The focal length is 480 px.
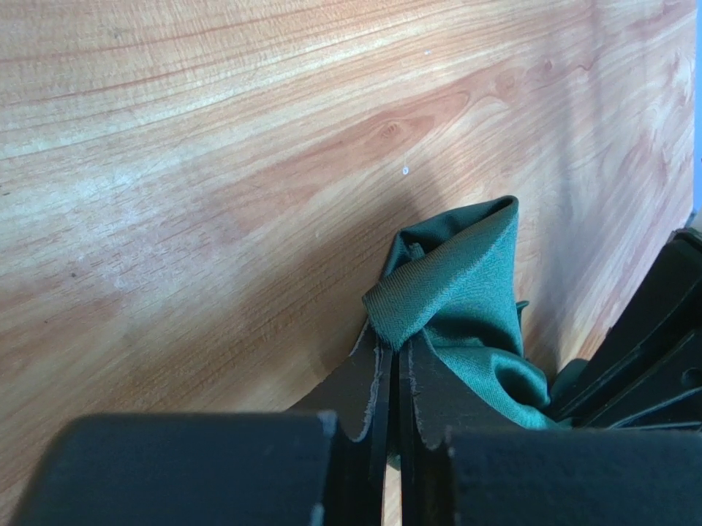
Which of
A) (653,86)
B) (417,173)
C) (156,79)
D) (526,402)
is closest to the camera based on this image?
(156,79)

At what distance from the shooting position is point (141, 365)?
11.3 cm

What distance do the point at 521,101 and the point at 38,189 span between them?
20.5 centimetres

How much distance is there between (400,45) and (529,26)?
0.338 ft

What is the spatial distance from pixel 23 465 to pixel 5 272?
38 mm

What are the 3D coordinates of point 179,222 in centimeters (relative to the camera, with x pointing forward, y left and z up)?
(11.6, 4.0, 0.9)

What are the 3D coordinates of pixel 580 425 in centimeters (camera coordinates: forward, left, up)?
(21.6, -11.0, -7.8)

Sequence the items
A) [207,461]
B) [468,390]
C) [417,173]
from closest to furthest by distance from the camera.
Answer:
[207,461], [468,390], [417,173]

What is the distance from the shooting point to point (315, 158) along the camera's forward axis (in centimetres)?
14.1

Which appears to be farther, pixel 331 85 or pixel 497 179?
pixel 497 179

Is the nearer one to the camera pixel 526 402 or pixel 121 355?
pixel 121 355

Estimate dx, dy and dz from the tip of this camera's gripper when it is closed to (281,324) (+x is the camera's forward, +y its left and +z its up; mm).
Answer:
(-9, 34, 3)

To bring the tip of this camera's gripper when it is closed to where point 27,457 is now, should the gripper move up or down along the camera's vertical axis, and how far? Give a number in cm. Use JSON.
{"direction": "down", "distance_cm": 1.8}

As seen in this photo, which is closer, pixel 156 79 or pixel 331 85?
pixel 156 79

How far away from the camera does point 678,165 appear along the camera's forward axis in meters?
0.497

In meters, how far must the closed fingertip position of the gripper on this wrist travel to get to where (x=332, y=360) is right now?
0.023

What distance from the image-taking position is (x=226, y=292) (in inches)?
4.95

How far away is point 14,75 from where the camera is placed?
0.302ft

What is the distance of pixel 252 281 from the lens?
131 millimetres

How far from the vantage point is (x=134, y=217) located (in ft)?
0.356

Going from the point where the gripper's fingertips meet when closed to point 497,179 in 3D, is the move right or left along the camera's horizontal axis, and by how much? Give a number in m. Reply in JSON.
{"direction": "right", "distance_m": 0.055}

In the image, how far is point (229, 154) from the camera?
0.123 metres

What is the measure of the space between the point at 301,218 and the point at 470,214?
6.4 centimetres

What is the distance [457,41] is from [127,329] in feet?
0.513

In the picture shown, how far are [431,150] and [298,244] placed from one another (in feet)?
0.233

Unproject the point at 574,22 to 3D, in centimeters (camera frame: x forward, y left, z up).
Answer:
(26.3, -13.0, 14.0)

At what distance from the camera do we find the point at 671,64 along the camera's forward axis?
0.431 meters
